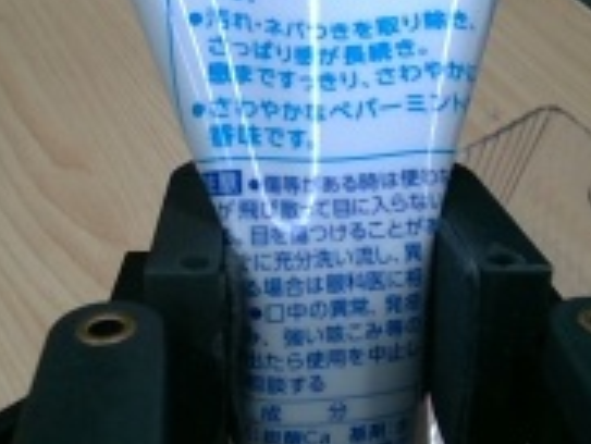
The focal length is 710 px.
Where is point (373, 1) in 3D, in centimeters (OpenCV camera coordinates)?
(0.9, -2.5, 7.9)

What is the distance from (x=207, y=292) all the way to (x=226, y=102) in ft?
0.071

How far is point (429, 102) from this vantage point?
0.082 m

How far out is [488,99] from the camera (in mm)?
411

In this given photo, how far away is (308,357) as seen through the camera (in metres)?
0.085

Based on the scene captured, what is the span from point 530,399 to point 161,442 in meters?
0.042

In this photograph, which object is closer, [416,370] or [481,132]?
[416,370]

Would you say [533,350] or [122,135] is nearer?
[533,350]

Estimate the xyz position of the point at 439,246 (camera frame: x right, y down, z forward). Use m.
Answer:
(0.017, 0.003, 0.084)

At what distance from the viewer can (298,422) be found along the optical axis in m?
0.086

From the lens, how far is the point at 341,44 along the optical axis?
0.260 ft

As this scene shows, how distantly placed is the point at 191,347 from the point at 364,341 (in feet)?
0.069

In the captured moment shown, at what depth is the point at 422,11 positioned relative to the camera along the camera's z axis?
3.15 inches

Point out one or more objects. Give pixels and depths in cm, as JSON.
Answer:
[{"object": "white toothpaste tube", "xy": [311, 79], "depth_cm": 8.0}]

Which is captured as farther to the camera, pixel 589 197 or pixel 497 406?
pixel 589 197

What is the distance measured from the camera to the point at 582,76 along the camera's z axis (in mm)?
429

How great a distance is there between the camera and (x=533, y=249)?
78 millimetres
